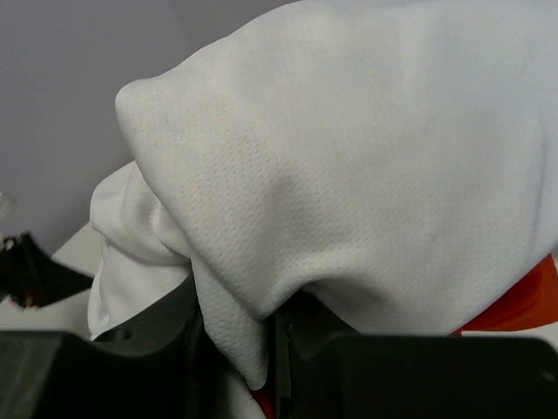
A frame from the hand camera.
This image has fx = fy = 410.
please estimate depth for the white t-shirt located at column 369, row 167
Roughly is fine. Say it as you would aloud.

nine centimetres

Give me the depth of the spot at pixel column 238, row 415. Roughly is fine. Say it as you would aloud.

ten centimetres

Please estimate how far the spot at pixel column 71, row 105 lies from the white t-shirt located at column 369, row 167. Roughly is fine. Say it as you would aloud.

eighty-five centimetres

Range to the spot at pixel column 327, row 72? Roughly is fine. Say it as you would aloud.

ten centimetres

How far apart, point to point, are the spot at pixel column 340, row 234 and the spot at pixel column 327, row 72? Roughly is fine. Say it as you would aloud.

four centimetres

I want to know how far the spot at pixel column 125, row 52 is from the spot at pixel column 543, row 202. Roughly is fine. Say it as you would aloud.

eighty-seven centimetres

